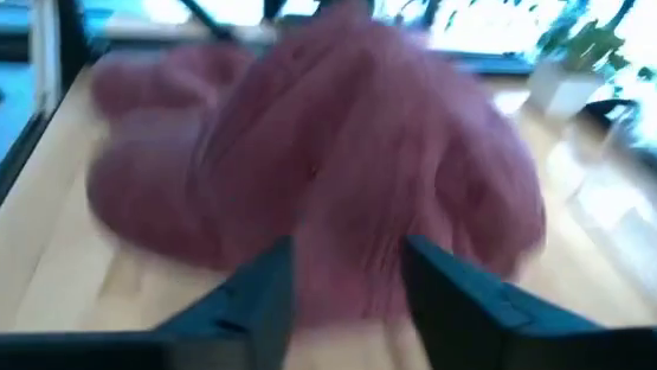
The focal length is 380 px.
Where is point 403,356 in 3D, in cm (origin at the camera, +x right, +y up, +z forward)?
(5.4, -12.5, 28.3)

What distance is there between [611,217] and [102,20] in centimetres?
70.4

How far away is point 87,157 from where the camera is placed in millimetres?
387

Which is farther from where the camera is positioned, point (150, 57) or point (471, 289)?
point (150, 57)

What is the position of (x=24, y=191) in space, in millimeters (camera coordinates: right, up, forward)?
(-282, -6, 344)

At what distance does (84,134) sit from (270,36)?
31.8 centimetres

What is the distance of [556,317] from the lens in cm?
6.4

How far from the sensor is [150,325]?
0.273 metres

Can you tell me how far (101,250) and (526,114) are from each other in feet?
1.832

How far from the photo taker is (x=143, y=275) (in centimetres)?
30.1

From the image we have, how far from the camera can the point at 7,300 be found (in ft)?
0.889

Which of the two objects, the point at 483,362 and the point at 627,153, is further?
the point at 627,153

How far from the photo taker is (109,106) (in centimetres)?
42.3

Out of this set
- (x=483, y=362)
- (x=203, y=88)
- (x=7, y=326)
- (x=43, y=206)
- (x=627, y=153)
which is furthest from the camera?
(x=627, y=153)

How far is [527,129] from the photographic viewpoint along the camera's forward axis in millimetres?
533

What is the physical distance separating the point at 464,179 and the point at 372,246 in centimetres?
3.3

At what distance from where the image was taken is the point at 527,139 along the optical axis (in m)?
0.515

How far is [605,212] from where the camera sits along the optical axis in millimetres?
429

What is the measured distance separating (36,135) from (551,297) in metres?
0.533

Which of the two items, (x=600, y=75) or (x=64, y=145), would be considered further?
(x=600, y=75)

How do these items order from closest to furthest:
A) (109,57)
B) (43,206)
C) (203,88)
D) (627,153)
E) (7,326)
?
(7,326)
(43,206)
(203,88)
(109,57)
(627,153)

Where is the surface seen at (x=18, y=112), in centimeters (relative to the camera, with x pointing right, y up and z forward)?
(-35.7, 8.4, 42.8)
